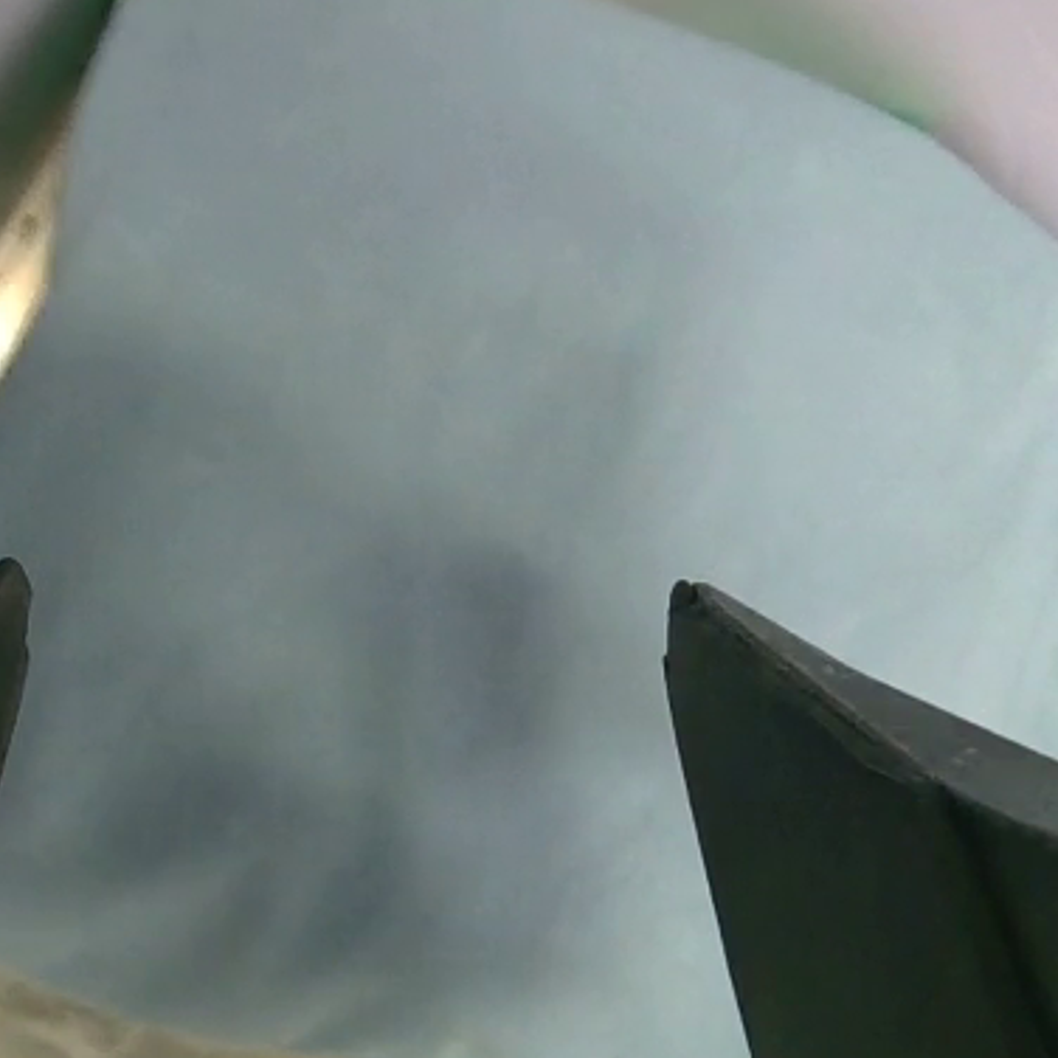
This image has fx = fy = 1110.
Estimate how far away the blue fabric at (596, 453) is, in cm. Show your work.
Actual span ≈ 22.7 cm
Edges: (340, 1056), (764, 62)
Span in the image = √((764 - 340)² + (1056 - 62)²) = 1081 px
Depth = focal length · actual span / span in the image = 1110 · 22.7 / 1081 = 23.3 cm
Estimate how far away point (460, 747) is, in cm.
22.0
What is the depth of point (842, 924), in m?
0.09
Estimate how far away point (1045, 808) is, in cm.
7.4
